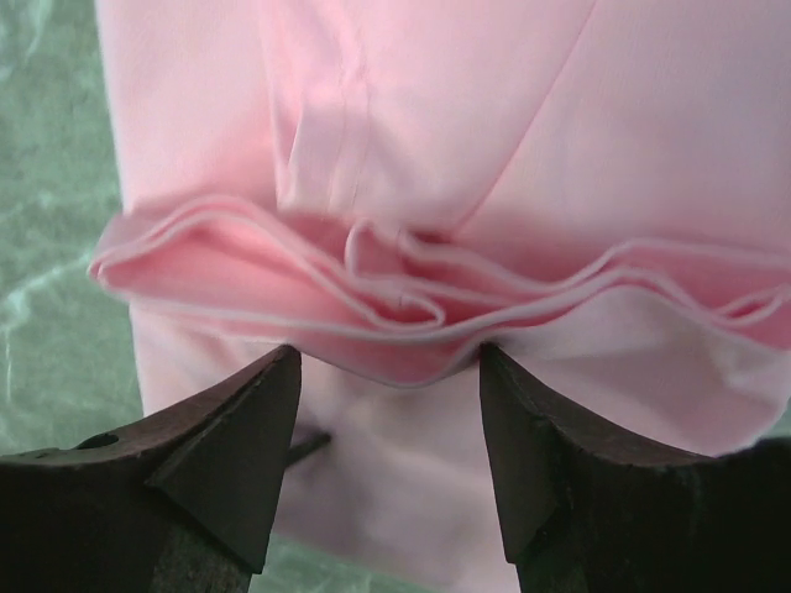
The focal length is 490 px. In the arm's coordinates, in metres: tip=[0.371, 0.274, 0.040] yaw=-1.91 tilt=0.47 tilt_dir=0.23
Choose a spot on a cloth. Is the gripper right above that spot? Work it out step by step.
Cloth: at (380, 185)
Going straight down, the gripper lands at: (387, 354)
Offset right in the picture ~ -0.004 m
Offset up in the picture ~ 0.051 m
Picture right, in the arm's axes = (cos(yaw), sin(yaw)) = (cos(-1.91), sin(-1.91)) = (-0.333, -0.943)
Picture up, in the arm's axes = (-sin(yaw), cos(yaw)) = (0.943, -0.333)
Move = offset right * picture right + offset up * picture up = -0.004 * (-0.333, -0.943) + 0.051 * (0.943, -0.333) = (0.049, -0.013) m
New position = tip + move = (0.371, 0.274) + (0.049, -0.013) = (0.420, 0.261) m
Length of the move = sqrt(0.049**2 + (-0.013)**2) = 0.051 m
Lined up (within 0.02 m)? 0.051 >= 0.02, so no
